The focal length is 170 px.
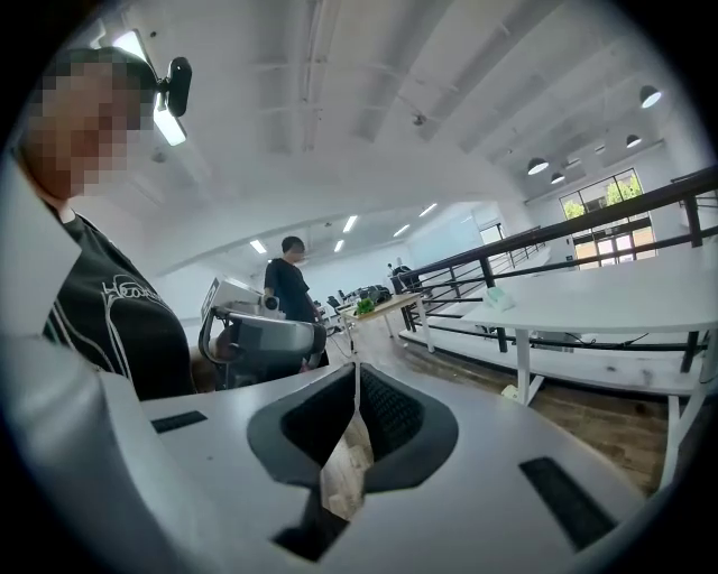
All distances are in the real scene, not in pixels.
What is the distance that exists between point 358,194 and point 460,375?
111.03 inches

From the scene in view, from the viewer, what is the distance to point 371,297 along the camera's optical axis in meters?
2.085

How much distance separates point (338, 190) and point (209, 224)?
2.023 meters

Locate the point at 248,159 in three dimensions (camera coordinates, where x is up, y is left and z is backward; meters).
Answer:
(1.953, 1.720, -2.033)

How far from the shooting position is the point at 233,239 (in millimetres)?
2015

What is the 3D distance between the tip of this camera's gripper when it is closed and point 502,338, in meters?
1.689

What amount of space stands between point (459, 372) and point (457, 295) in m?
2.082

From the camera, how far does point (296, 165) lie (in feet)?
7.501

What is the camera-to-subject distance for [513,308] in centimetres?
55.3

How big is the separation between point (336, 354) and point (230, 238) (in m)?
2.629

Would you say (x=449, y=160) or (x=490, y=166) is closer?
(x=449, y=160)

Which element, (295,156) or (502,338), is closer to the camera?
(502,338)

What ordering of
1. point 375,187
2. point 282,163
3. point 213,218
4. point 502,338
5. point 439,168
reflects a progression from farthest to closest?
point 439,168 > point 375,187 > point 282,163 > point 213,218 > point 502,338

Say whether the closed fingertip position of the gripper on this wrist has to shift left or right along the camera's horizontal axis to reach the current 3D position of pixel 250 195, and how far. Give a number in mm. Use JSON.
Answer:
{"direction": "left", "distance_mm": 1570}

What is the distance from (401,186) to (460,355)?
291.9 centimetres

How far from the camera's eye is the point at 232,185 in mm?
1988

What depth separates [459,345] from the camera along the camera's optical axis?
165.2 centimetres

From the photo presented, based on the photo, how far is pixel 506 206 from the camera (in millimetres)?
4152

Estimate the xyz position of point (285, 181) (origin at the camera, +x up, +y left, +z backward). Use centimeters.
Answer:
(157.1, 110.5, -224.1)

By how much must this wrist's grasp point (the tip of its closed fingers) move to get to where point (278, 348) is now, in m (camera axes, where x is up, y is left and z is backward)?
(-0.004, 0.063, -0.030)

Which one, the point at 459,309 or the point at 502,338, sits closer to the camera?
the point at 502,338

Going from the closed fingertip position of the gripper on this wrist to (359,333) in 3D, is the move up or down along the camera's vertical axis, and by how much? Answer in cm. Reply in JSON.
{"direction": "down", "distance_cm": 111.8}

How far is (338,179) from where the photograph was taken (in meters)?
2.496

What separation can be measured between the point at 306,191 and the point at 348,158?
3.278 feet

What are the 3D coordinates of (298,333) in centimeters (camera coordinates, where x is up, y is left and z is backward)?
(-4.1, 4.9, -13.3)

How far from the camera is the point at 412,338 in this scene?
2423 millimetres

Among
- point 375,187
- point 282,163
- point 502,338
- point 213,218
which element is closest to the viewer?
point 502,338
